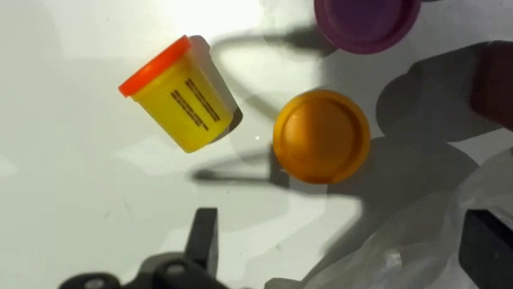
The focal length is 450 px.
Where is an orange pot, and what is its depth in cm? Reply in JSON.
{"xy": [322, 137], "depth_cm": 24.4}
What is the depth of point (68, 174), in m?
0.321
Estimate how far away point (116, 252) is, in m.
0.336
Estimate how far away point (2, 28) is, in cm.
29.5
